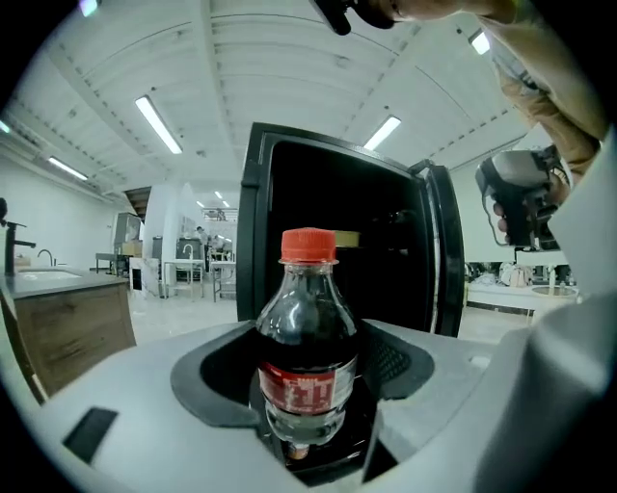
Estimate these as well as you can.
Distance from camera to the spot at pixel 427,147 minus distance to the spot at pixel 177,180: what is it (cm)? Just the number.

-53

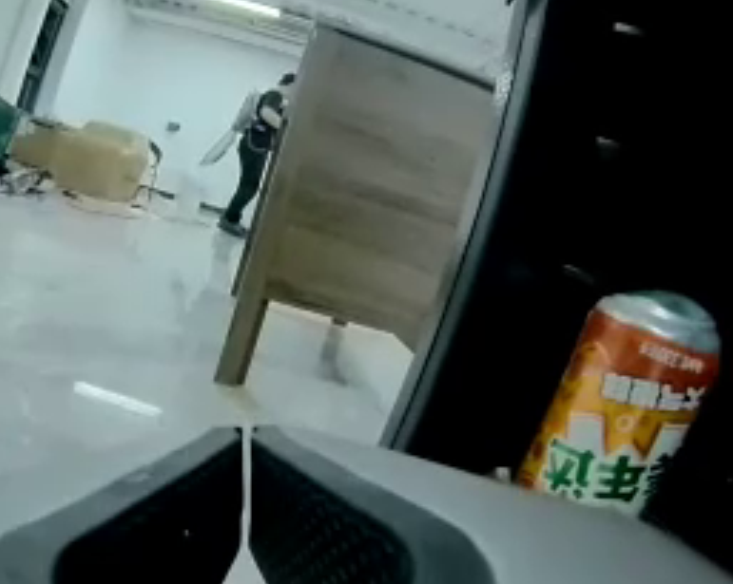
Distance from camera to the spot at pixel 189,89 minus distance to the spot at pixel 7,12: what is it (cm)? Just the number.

147

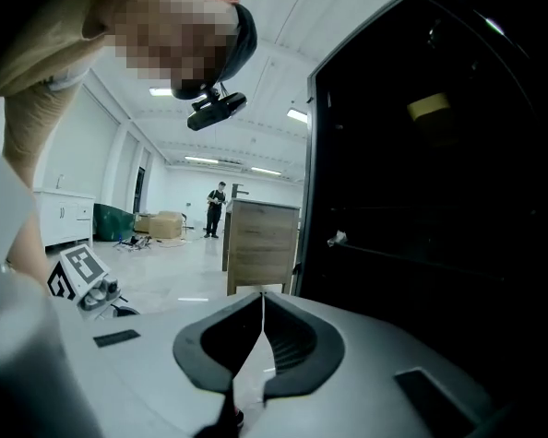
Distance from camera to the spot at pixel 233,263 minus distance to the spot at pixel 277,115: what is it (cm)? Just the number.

-183

